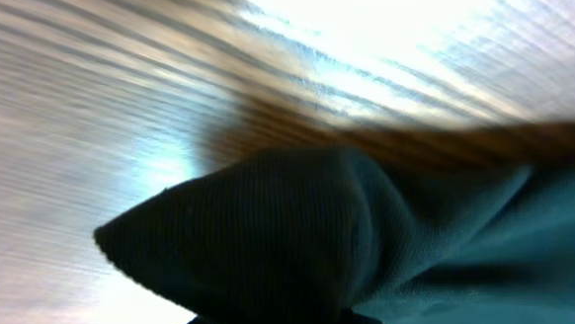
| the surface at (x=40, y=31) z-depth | 9 cm |
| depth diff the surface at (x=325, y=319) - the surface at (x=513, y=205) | -7 cm |
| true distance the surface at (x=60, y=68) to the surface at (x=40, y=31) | 1 cm |
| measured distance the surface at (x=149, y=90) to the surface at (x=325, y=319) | 8 cm |
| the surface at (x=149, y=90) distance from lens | 10 cm |
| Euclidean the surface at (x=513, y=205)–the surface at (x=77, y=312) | 20 cm |
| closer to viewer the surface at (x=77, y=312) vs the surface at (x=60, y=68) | the surface at (x=60, y=68) |
